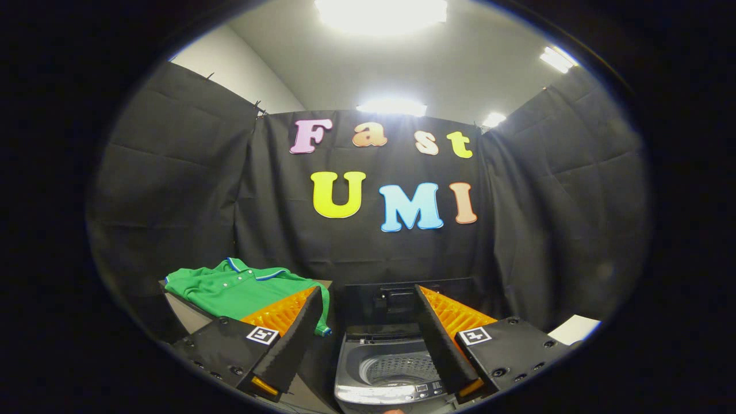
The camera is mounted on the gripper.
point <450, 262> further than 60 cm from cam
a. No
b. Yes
b
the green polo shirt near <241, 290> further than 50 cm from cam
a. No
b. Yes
a
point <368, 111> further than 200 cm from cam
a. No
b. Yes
a
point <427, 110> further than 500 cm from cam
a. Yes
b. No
b
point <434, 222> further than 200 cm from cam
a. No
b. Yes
a
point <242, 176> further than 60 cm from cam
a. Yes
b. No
a
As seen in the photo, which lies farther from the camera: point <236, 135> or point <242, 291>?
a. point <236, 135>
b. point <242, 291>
a
